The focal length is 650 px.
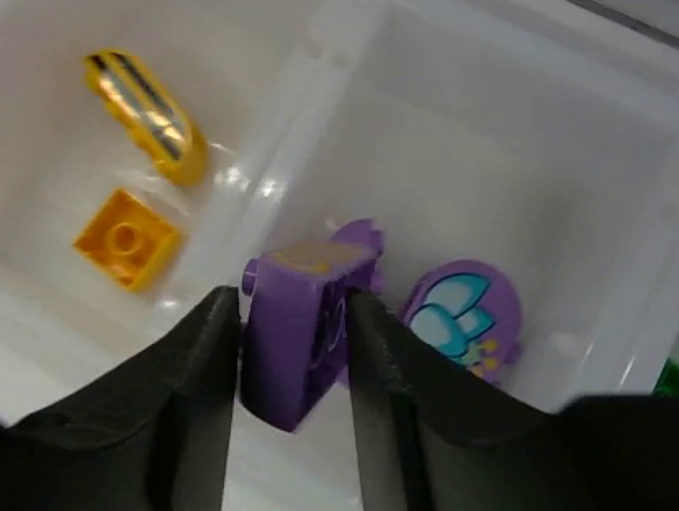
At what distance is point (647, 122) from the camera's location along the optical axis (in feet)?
0.666

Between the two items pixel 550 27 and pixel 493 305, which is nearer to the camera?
pixel 493 305

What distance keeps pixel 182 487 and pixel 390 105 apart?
0.226 metres

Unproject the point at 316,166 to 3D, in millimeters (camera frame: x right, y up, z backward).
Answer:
(-8, 29, -211)

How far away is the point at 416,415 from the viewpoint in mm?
76

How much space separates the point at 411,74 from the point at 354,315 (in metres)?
0.147

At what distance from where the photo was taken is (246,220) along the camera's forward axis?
19.8cm

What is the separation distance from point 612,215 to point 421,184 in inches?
3.15

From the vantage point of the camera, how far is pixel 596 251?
22.5 cm

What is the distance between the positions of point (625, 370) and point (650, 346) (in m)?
0.010

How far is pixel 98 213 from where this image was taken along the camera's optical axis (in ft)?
0.827

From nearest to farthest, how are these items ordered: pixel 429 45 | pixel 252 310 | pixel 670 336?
pixel 252 310, pixel 670 336, pixel 429 45

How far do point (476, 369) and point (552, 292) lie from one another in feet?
0.146

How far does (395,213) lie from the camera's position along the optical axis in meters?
0.275

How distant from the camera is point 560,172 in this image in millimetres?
267

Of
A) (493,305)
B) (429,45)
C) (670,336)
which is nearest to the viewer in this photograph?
(670,336)

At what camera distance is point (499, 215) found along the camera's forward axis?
10.80 inches

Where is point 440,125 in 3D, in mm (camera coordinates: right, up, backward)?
(43, 56, -278)

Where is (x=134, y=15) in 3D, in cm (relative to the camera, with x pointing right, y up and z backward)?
(-9.3, 10.9, -28.0)

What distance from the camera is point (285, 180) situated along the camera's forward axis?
0.198 meters

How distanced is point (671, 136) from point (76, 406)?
0.190 m

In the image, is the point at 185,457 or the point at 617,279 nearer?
the point at 185,457

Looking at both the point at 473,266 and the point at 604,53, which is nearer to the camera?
the point at 473,266
